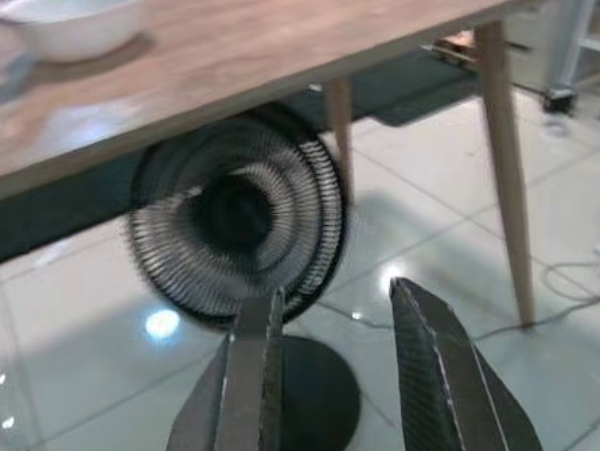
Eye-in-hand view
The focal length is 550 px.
How far does the spot at [260, 172] sit from the spot at [276, 38]?
A. 4.3 cm B. 13.0 cm C. 7.5 cm D. 22.5 cm
D.
How far does the spot at [106, 46] lie from the point of view of this shot?
A. 56.4 cm B. 84.5 cm
A.
Measure the straight-line distance from the spot at [106, 46] to the spot at [322, 26].
A. 33.5 cm B. 23.4 cm
B.
Tell me the distance between the camera and the spot at [264, 125].
A. 146.5 cm B. 284.2 cm C. 551.3 cm D. 75.5 cm
D.
Depth check: which is nearer the camera, the spot at [322, 26] or the spot at [248, 447]?
A. the spot at [248, 447] B. the spot at [322, 26]
A.
For the log: distance between the spot at [248, 447] and the spot at [62, 162]?
A. 20.7 cm B. 40.7 cm
B.
